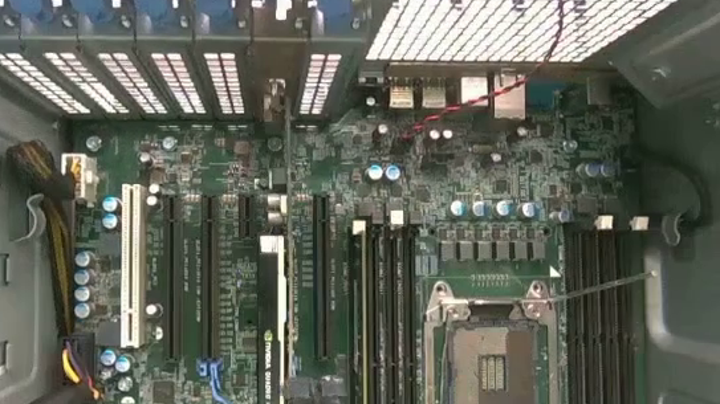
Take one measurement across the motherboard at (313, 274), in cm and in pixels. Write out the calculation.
Physical span ≈ 27.1 cm
Endpoints: (74, 280), (565, 268)
Apparent span = √((565 − 74)² + (280 − 268)²) = 491 px
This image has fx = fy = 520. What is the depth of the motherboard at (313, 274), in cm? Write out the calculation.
Depth = focal length × physical span / apparent span = 520 × 27.1 / 491 = 28.7 cm
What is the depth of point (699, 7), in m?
0.198
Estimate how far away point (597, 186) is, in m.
0.299
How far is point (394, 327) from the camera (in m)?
0.287
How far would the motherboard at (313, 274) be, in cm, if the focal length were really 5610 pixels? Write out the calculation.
Depth = focal length × physical span / apparent span = 5610 × 27.1 / 491 = 309.6 cm
